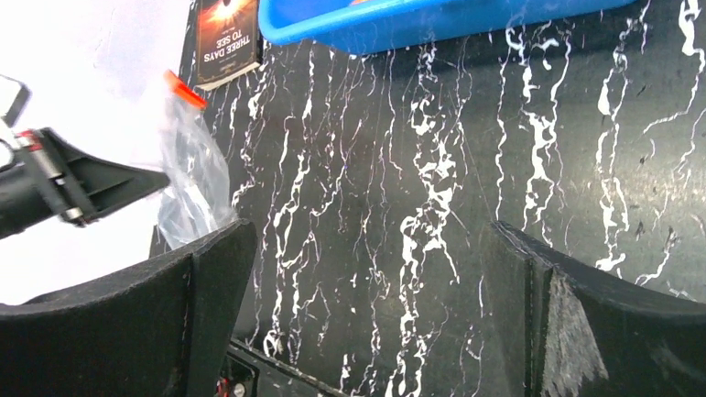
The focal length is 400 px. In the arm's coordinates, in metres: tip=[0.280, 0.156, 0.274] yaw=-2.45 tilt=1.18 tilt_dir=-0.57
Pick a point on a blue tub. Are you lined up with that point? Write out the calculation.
Blue tub: pixel (332, 21)
Spot straight below the gripper: (544, 246)
Gap right in the picture ≈ -0.139 m
Gap up in the picture ≈ 0.206 m
Picture right, in the arm's axes = (cos(yaw), sin(yaw)) = (cos(-2.45), sin(-2.45)) = (-0.770, -0.638)
Picture up, in the arm's axes = (-sin(yaw), cos(yaw)) = (0.638, -0.770)
Move = gap right × picture right + gap up × picture up = -0.139 × (-0.770, -0.638) + 0.206 × (0.638, -0.770) = (0.238, -0.070) m
New position = tip + move = (0.280, 0.156) + (0.238, -0.070) = (0.518, 0.086) m
Length of the move = √(0.238² + (-0.070)²) = 0.248 m
Lined up (within 0.02 m)? 0.248 ≥ 0.02, so no
